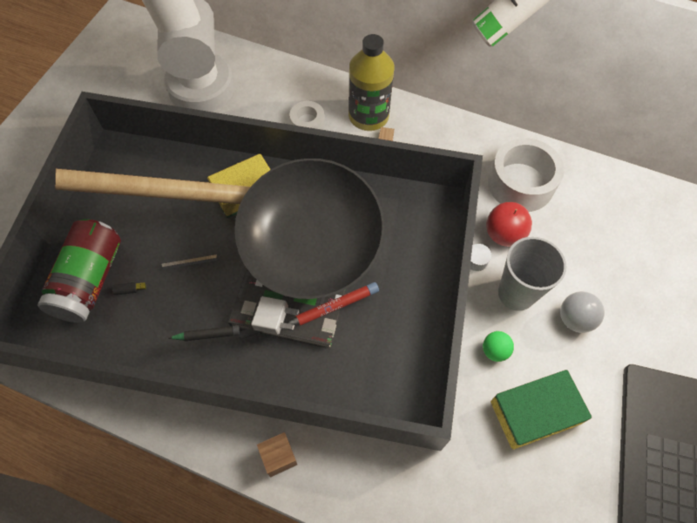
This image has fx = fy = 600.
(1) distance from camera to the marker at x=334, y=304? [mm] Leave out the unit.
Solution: 789
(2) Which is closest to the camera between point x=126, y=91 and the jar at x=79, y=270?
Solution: jar at x=79, y=270
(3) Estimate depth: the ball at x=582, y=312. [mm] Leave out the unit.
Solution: 768
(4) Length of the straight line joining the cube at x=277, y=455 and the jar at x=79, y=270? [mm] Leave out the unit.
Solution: 348
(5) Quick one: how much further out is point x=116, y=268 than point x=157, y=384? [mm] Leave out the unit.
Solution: 131
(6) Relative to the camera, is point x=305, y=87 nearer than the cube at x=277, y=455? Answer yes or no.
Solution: no
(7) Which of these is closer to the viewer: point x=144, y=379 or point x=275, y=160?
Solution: point x=144, y=379
